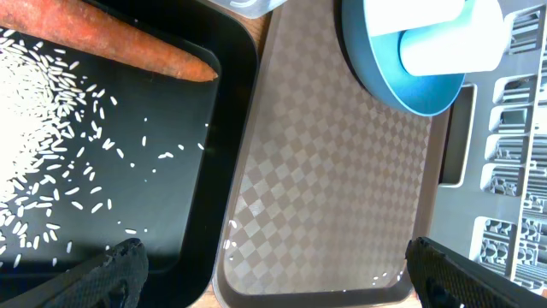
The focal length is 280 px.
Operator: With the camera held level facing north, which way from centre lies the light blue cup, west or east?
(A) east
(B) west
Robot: A
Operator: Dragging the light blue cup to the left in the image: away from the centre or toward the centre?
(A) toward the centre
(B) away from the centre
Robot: A
